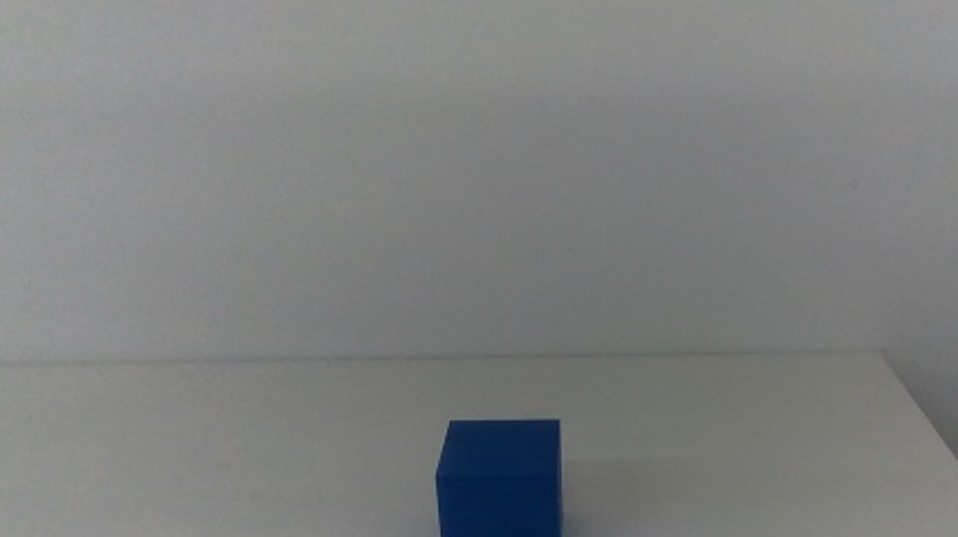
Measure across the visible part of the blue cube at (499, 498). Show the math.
Physical span ≈ 4.9 cm
Opposite edges: (439, 498), (560, 498)
Span in the image = 560 − 439 = 121 px
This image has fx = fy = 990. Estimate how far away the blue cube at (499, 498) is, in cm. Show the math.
Distance = focal length × physical span / span in the image = 990 × 4.9 / 121 = 40.1 cm
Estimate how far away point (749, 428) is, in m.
0.56
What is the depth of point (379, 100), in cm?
58.9
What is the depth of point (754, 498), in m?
0.49
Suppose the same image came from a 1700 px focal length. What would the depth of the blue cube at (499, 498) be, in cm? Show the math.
Distance = focal length × physical span / span in the image = 1700 × 4.9 / 121 = 68.8 cm
